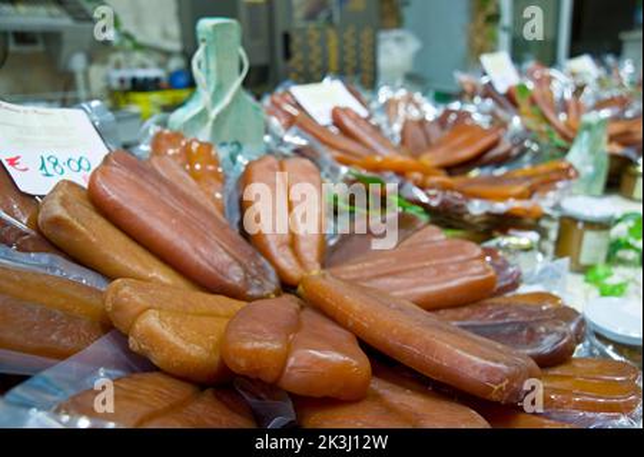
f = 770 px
the jar lid located at x=588, y=209 len: 6 centimeters
the glass jar located at x=584, y=232 len: 8 centimeters
true width of the glass jar located at x=584, y=232: 6 centimeters
real distance the white price tag located at x=327, y=100 to the jar lid located at x=588, y=209: 38 centimeters
the white price tag located at x=327, y=100 camera distance: 106 centimeters
